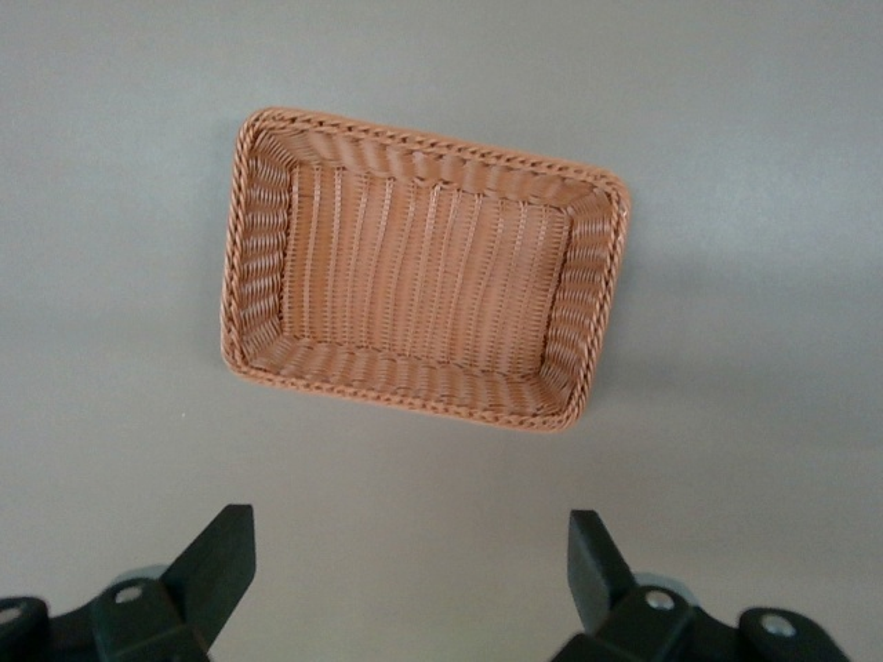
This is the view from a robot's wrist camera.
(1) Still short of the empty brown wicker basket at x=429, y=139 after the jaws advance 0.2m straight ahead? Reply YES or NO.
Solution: YES
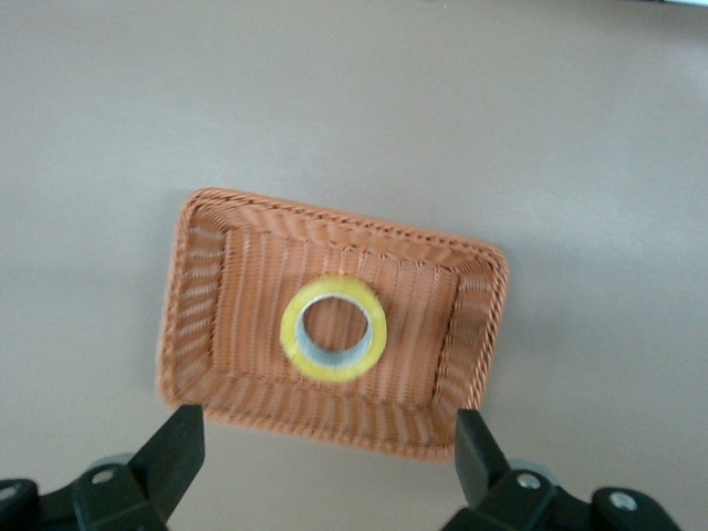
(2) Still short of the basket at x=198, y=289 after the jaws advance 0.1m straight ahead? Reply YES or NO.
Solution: YES
